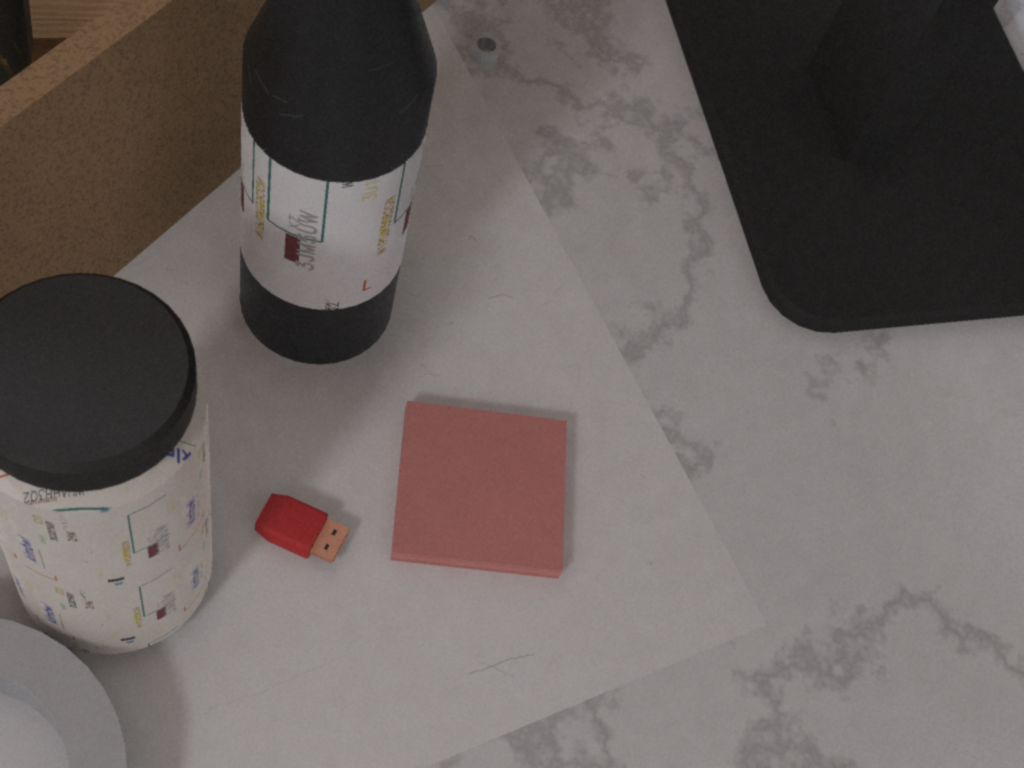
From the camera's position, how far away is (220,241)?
54.5 cm

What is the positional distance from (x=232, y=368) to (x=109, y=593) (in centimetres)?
13.3

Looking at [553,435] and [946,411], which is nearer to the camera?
[553,435]

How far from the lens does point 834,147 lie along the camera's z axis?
61.6 cm

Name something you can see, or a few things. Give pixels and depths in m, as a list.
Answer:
- plug (300, 528): 0.481 m

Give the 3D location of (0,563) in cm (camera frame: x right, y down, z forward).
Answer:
(-17.5, 6.1, 46.6)

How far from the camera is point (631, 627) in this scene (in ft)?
1.63

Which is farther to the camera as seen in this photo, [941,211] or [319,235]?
[941,211]

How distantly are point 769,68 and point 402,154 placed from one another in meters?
0.27

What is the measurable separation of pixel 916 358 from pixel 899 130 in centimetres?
10.3

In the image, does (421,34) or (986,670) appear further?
(986,670)

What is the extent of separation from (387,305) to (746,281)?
0.16 meters

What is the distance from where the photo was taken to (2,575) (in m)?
0.46

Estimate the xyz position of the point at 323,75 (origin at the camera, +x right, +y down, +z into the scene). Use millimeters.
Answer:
(-55, -89, 394)

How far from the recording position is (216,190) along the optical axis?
556 mm

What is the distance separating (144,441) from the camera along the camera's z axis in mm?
343

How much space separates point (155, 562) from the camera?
399mm

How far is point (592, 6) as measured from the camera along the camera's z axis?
64.6 centimetres
